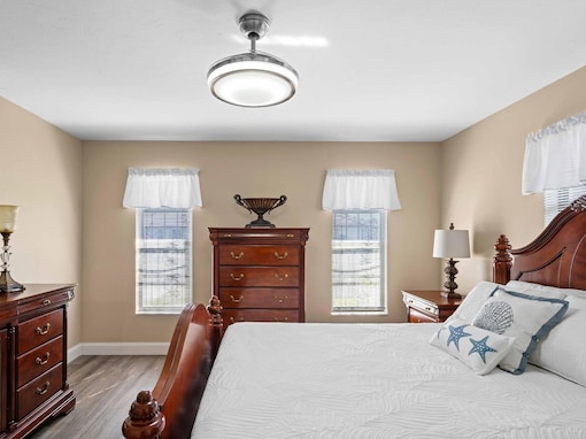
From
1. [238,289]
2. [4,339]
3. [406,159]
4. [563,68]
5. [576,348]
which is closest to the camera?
[576,348]

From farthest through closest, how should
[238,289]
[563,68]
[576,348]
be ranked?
[238,289], [563,68], [576,348]

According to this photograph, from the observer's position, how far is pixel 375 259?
4.55 metres

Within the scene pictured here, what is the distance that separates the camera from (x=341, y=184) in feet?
14.4

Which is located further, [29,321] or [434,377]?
[29,321]

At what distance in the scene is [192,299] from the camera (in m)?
4.31

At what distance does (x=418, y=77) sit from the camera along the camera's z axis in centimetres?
273

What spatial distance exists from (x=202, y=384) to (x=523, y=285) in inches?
81.0

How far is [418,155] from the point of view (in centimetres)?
456

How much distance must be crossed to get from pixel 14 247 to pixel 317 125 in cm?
296

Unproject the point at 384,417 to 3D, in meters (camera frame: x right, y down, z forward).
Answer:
(0.31, 0.68, 1.31)

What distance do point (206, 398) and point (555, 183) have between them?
262cm

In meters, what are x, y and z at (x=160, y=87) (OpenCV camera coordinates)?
(-0.99, -0.97, 2.78)

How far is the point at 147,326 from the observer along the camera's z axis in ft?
13.9

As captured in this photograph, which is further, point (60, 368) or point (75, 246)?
point (75, 246)

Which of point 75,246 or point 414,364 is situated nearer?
point 414,364

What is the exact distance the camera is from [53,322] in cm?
257

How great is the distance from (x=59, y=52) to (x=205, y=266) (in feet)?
8.67

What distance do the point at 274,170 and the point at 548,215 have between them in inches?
103

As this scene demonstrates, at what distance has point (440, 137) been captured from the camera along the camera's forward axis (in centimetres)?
436

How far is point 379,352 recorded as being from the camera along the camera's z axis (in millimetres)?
2111

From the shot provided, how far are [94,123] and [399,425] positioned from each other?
3.66m

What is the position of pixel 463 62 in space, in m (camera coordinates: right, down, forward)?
(1.06, -0.98, 2.52)
